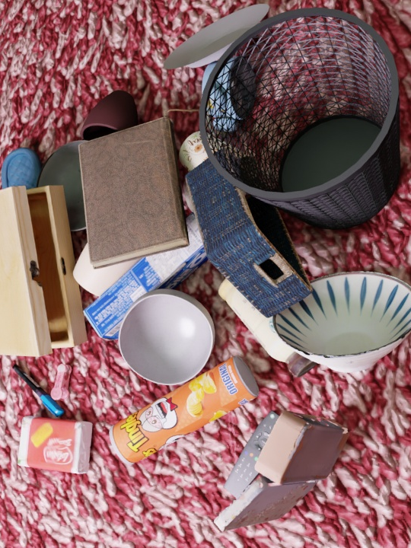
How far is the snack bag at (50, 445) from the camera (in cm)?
106.4
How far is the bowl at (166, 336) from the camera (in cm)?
98.7
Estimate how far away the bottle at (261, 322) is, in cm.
94.0
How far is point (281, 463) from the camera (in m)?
0.787
